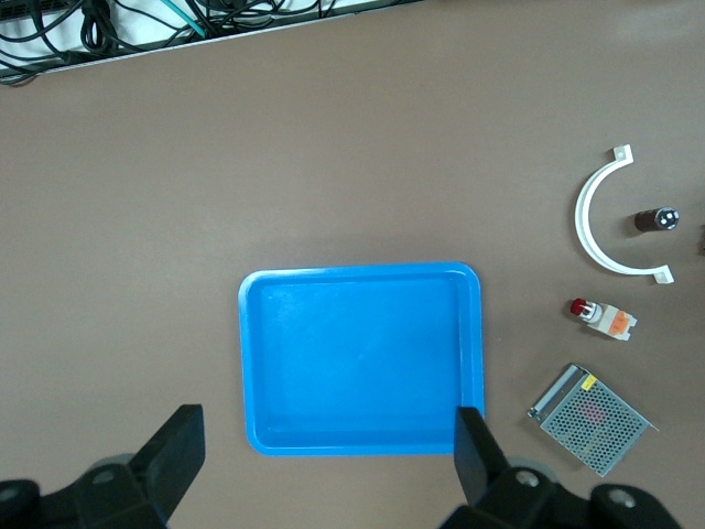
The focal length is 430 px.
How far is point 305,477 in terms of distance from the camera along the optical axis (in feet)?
2.067

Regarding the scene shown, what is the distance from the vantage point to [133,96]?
62.9 cm

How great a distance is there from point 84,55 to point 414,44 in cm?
49.2

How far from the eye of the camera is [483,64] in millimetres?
602

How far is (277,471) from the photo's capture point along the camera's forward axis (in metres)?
0.632

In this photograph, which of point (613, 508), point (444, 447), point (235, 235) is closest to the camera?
point (613, 508)

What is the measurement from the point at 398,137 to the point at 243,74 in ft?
0.799

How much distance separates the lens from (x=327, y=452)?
596mm

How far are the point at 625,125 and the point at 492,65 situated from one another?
0.666ft

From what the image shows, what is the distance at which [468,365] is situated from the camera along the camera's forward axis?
59.0 centimetres

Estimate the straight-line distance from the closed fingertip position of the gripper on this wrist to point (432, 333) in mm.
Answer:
465

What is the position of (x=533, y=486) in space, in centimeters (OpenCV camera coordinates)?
(4.2, 5.2, 10.1)

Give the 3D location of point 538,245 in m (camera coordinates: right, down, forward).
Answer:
(0.259, -0.034, 0.605)

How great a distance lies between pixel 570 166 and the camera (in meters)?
0.599

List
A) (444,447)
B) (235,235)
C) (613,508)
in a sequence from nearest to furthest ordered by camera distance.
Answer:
(613,508)
(444,447)
(235,235)

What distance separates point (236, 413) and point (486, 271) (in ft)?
1.383

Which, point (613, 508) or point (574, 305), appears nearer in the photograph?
point (613, 508)

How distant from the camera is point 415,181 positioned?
0.611 meters

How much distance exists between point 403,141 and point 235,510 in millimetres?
601

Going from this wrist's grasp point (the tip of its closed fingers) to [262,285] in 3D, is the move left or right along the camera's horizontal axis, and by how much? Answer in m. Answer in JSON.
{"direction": "left", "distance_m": 0.125}

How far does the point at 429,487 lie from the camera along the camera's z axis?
62.1 centimetres

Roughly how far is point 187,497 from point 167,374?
0.190 metres

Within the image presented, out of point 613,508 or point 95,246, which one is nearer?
point 613,508

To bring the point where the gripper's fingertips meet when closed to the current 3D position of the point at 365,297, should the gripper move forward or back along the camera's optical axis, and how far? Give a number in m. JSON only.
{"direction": "forward", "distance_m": 0.452}

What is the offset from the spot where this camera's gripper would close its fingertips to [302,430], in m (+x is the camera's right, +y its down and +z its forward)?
(-0.068, 0.173, 0.459)

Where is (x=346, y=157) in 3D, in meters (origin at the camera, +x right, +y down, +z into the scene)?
(-0.014, -0.162, 0.615)
